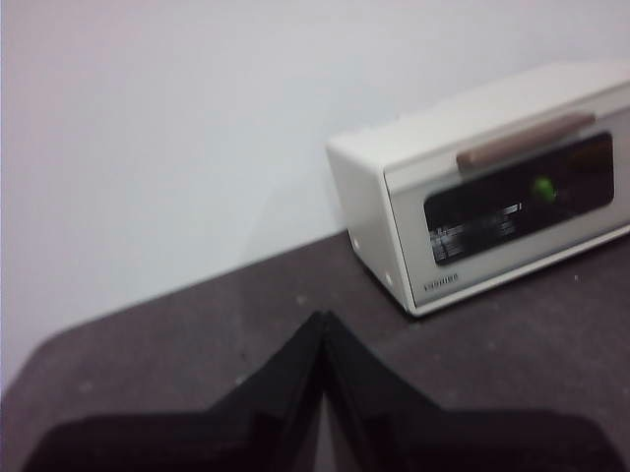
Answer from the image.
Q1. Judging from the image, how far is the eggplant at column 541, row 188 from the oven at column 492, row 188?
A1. 6.1 cm

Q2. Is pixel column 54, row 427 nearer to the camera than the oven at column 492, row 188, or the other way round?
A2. the oven at column 492, row 188

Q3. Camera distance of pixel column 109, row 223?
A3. 76.2 cm

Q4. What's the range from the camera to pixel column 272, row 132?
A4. 77.2 cm

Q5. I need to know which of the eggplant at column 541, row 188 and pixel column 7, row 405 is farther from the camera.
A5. pixel column 7, row 405

